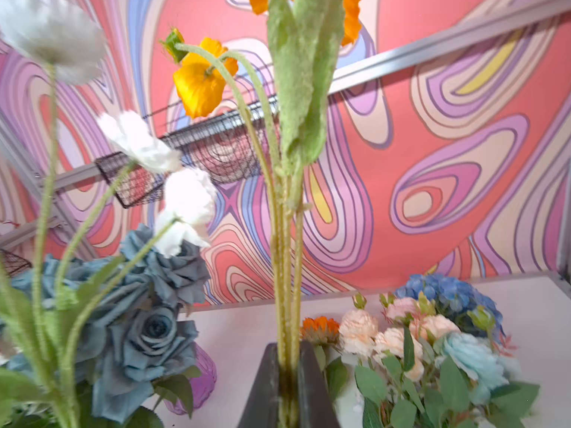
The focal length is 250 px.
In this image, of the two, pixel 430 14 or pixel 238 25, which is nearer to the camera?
pixel 430 14

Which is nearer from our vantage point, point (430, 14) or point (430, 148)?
point (430, 14)

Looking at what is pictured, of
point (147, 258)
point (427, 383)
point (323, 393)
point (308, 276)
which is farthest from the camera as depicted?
point (308, 276)

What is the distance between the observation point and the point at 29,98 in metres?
0.622

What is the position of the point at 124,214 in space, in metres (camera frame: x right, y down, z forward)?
(-0.462, 0.002, 0.726)

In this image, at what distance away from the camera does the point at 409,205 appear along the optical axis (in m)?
0.533

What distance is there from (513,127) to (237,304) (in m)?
0.747

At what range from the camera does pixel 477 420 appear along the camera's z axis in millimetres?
279

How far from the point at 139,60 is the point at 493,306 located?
0.793 metres

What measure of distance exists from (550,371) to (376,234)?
0.329 m

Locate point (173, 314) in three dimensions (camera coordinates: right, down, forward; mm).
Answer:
(-112, 95, 253)

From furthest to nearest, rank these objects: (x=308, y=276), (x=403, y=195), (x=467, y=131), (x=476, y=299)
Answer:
(x=308, y=276), (x=403, y=195), (x=467, y=131), (x=476, y=299)

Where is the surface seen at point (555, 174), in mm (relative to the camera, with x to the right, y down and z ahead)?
(490, -67, 445)

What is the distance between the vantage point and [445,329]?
0.343 metres

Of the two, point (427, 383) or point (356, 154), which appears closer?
point (427, 383)

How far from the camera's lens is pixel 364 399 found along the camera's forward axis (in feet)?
1.139

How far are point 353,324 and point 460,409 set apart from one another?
0.170 metres

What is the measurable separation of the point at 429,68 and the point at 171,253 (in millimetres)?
486

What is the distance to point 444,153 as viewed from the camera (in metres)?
0.476

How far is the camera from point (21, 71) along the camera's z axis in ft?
1.959

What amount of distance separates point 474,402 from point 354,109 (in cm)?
44.7

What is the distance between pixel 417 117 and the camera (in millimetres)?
462

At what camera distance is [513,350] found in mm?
400
